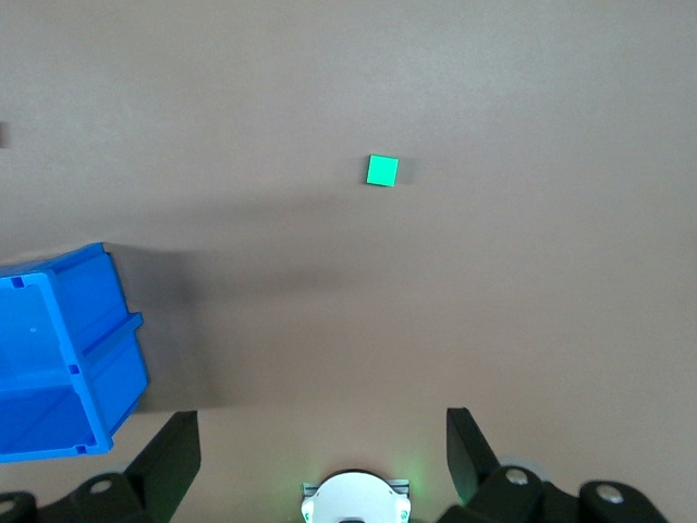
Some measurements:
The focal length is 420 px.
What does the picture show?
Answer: A robot gripper's view of a plain grey-beige surface with a small green cube and a blue plastic bin on it.
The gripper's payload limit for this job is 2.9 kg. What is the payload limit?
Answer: 2.9 kg
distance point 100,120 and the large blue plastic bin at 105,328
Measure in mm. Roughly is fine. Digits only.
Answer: 283
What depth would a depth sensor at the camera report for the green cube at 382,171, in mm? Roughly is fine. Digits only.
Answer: 538
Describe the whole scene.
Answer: A blue plastic bin sits at the left edge of a plain grey-beige surface, and a small green cube lies alone near the upper middle. Black gripper fingers and a rounded white part show along the bottom edge. Soft shadows fall on the surface around the bin and cube.
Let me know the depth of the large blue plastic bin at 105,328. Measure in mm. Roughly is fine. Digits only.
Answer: 581
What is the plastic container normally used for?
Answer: Holding or storing items
